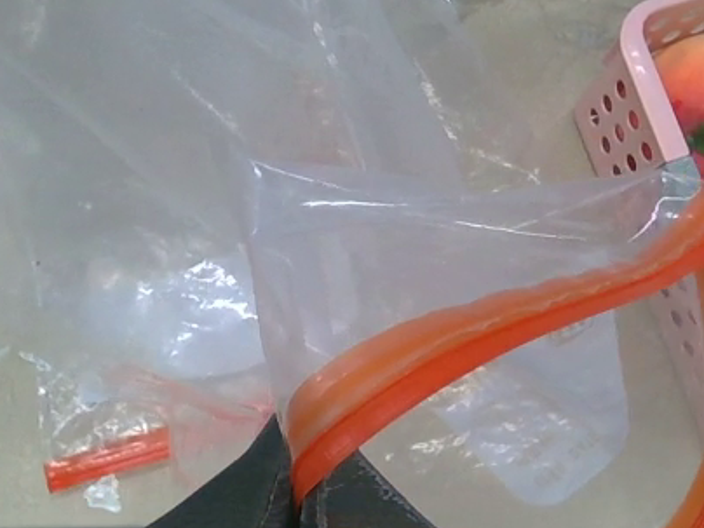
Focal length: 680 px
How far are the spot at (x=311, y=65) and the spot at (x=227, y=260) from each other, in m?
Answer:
0.105 m
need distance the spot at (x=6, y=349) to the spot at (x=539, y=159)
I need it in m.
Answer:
0.273 m
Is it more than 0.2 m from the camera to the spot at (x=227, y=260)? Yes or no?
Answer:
yes
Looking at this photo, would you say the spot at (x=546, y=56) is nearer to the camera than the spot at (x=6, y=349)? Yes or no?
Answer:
no
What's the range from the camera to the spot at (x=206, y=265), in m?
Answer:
0.319 m
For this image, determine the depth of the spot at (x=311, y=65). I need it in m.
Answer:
0.338 m
